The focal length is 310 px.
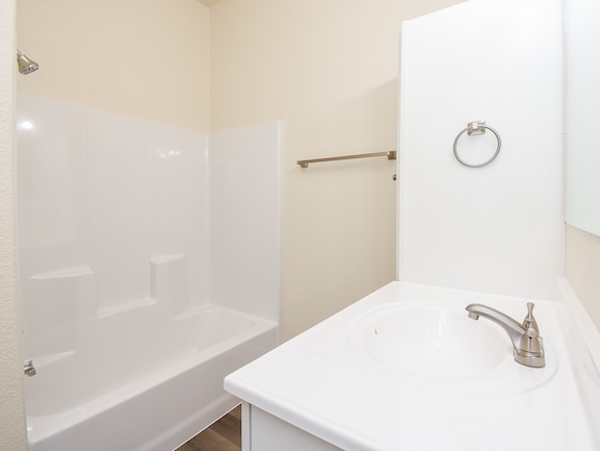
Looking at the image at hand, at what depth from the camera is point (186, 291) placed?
2.13 meters

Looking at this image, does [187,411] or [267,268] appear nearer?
[187,411]

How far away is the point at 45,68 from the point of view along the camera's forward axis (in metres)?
1.54

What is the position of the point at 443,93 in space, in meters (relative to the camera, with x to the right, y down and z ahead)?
(0.51, -0.47, 1.06)

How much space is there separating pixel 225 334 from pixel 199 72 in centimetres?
185

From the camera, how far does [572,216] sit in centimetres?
78

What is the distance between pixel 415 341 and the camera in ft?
2.82

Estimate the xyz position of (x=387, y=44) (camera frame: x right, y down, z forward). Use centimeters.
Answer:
(43, -88, 147)

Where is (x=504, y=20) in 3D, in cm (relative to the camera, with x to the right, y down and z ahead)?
(66, -65, 95)

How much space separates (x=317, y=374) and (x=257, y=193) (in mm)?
1552

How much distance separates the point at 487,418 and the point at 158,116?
219 centimetres

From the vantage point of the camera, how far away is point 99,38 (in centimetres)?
172

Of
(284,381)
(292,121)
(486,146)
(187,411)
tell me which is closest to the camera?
(284,381)

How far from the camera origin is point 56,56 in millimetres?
1577

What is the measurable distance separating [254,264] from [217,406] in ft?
2.69

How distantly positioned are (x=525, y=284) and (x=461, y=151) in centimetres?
48

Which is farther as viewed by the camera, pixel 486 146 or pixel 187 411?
pixel 187 411

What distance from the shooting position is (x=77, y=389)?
1.57 meters

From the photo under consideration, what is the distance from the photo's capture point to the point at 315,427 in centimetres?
43

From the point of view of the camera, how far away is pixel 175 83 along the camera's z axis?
209 cm

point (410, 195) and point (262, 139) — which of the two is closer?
point (410, 195)

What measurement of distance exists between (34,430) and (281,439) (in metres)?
1.02

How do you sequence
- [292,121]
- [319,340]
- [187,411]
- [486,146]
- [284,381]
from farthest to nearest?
1. [292,121]
2. [187,411]
3. [486,146]
4. [319,340]
5. [284,381]
